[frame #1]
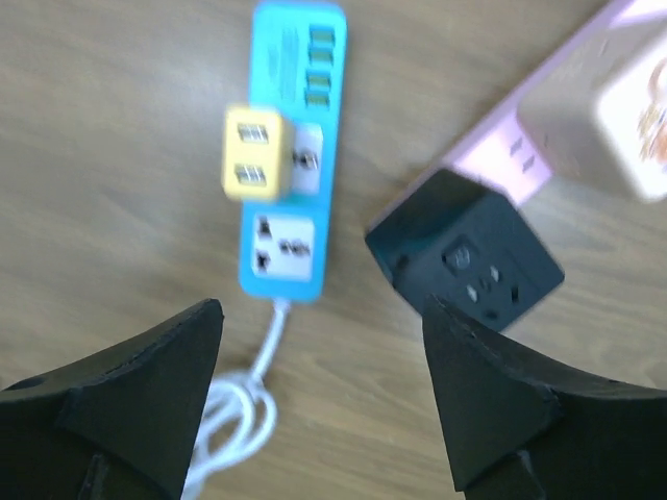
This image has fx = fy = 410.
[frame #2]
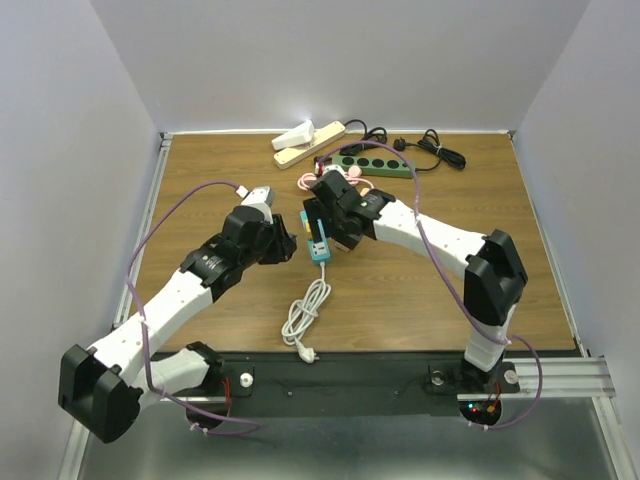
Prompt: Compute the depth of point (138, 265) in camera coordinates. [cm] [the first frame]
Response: 26.8

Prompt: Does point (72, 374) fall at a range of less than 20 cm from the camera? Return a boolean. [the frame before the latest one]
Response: True

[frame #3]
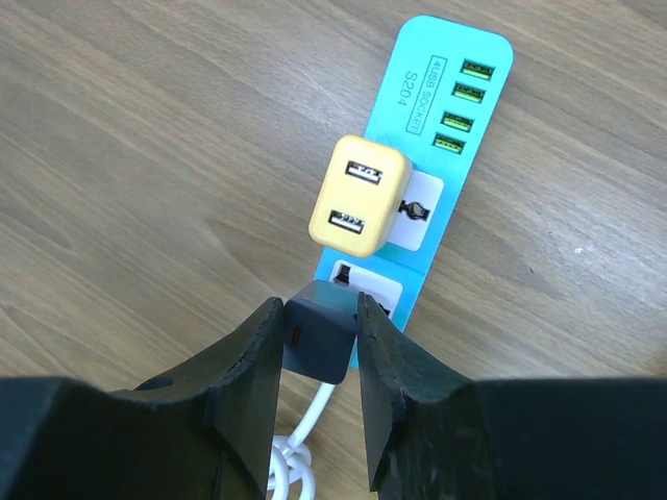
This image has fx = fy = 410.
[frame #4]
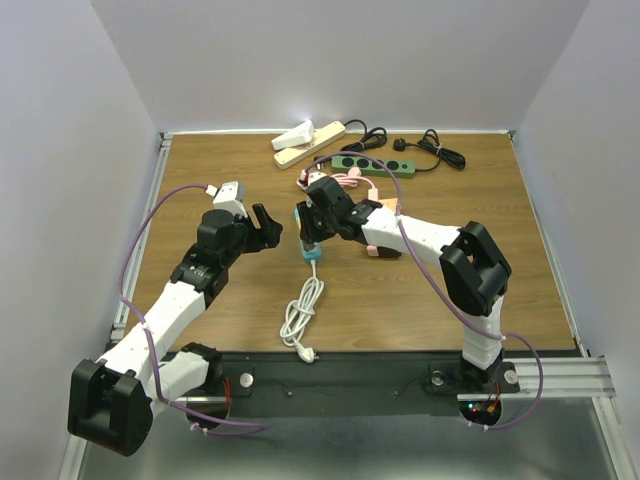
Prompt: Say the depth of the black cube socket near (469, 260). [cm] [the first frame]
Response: 16.7

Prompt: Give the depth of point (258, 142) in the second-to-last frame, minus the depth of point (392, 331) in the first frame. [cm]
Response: -4.5

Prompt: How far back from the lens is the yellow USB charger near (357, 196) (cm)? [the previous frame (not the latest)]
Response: 14.2

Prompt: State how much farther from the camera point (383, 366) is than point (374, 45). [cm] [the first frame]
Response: 4.0

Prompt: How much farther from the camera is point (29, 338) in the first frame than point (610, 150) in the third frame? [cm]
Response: 9.5

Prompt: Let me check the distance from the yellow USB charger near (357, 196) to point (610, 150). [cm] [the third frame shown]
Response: 12.8

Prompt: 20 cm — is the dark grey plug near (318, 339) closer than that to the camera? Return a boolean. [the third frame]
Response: True

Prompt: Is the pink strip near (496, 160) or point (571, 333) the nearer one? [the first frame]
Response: pink strip near (496, 160)

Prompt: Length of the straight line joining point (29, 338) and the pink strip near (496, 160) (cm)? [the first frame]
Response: 32.1

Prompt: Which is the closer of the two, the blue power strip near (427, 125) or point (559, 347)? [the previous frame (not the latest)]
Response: blue power strip near (427, 125)

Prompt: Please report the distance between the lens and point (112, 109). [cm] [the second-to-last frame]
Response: 24.8

